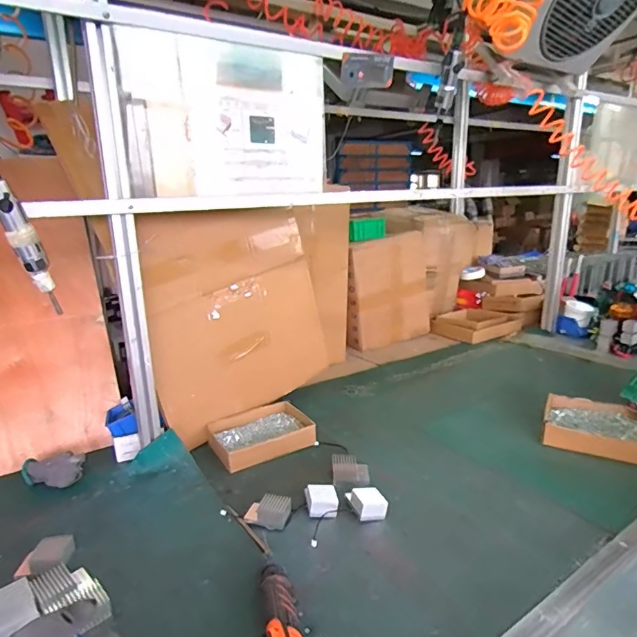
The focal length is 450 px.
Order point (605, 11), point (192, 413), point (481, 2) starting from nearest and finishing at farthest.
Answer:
point (192, 413)
point (481, 2)
point (605, 11)

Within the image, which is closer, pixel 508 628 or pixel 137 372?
pixel 508 628

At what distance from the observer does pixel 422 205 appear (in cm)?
204.5

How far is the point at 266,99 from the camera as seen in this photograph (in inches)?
36.61

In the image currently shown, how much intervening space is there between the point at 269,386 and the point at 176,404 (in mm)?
236

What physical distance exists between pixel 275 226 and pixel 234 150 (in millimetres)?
228

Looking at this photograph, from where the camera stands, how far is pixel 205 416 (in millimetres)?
1002

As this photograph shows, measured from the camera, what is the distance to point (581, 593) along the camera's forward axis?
0.611 m

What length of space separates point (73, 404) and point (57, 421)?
0.050 meters

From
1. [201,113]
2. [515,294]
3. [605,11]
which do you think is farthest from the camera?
[515,294]

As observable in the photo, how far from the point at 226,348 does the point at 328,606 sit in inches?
23.17

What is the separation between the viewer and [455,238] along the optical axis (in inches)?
77.55

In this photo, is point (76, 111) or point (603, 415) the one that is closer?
point (76, 111)

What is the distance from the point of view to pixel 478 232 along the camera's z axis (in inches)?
90.05

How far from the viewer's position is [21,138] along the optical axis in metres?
1.293

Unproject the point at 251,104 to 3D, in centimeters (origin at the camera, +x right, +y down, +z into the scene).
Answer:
(-13.6, -43.1, 91.2)

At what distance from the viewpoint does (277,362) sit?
3.648 feet

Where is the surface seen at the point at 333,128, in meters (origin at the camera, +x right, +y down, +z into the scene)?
(0.068, -0.913, 2.201)

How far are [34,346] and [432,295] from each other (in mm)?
1471

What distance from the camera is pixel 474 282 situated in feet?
6.983

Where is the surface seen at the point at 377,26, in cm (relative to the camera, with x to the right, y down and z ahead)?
(23.1, -115.5, 183.3)

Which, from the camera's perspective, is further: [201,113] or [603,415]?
[603,415]

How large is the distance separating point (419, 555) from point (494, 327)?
47.11 inches
